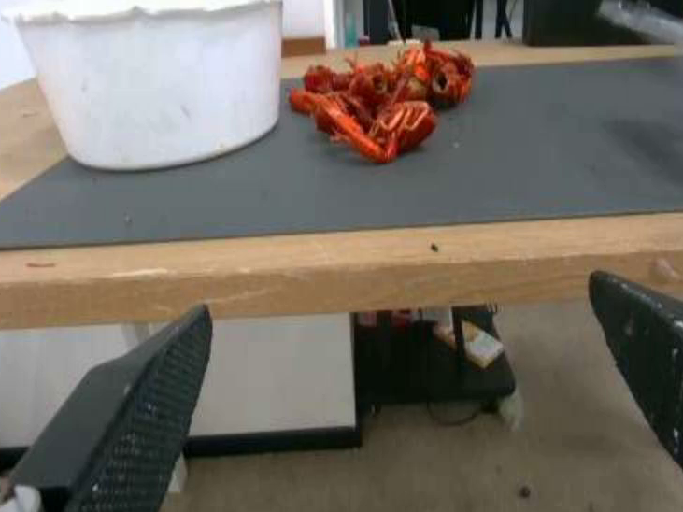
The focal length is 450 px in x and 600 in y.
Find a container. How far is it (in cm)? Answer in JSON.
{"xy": [162, 78], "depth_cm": 32.0}
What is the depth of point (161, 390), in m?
0.089
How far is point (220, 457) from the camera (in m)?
1.182
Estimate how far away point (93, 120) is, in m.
0.331
